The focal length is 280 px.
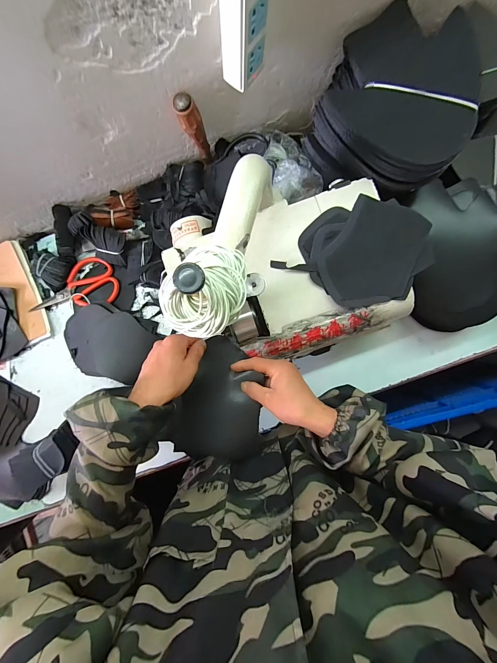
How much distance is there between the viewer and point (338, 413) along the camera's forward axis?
34.9 cm

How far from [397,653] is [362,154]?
516mm

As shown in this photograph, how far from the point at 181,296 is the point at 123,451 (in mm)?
190

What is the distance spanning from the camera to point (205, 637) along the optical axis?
21.1cm

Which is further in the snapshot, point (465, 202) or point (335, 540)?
point (465, 202)

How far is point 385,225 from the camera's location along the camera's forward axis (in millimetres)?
403

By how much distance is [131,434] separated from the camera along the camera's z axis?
0.999 ft

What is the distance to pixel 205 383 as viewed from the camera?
406 mm

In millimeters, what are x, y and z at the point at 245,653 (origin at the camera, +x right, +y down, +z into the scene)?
(-2, 218, 189)

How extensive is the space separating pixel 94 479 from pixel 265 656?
214 mm

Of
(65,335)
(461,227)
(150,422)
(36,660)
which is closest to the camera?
(36,660)

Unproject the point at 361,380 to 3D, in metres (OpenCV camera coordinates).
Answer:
(0.224, 0.098, 0.553)

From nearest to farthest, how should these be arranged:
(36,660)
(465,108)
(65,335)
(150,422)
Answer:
(36,660) < (150,422) < (465,108) < (65,335)

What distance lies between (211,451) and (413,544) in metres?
0.247

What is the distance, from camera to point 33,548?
270 mm

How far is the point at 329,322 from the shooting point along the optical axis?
0.417 metres

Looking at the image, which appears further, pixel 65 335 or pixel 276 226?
pixel 65 335

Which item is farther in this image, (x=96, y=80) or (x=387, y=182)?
(x=387, y=182)

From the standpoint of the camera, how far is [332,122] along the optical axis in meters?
0.402

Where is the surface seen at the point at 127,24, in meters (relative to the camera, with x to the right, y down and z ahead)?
(-0.131, -0.332, 0.302)

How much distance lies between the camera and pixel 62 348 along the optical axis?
1.888ft

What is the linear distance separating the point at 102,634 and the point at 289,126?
738mm

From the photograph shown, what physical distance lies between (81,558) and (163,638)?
0.372ft
